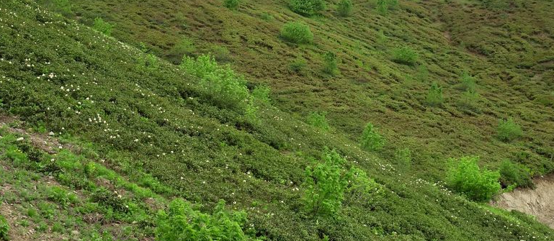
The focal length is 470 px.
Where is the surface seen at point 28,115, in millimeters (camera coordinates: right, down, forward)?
(-7609, -154, 14308)

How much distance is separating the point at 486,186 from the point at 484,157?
12.3m

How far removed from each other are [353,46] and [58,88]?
2008 inches

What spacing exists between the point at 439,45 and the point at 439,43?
1.24 metres

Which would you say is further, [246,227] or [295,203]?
[295,203]

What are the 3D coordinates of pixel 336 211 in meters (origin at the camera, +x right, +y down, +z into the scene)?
(1.93, 2.92, 14.99)

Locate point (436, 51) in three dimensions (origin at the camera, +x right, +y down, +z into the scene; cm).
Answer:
(2456, -1067, 7178)

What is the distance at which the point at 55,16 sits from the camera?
23.4 meters

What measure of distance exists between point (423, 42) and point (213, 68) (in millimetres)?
55742

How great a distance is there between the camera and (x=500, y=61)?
70.5m

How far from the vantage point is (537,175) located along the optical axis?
38.3m

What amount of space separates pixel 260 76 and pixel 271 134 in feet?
79.7

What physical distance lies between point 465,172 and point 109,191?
23286 millimetres

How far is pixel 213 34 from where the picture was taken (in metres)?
51.1

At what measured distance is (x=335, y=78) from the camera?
50.2 metres

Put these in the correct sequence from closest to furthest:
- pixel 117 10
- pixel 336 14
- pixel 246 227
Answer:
pixel 246 227
pixel 117 10
pixel 336 14

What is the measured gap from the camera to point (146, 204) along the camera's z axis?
11.9 meters

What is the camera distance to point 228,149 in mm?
18037

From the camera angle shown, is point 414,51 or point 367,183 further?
point 414,51

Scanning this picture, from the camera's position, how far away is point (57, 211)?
1008 cm

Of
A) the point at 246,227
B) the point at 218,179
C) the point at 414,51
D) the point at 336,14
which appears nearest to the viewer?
the point at 246,227

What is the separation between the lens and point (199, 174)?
591 inches

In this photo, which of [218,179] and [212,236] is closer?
[212,236]
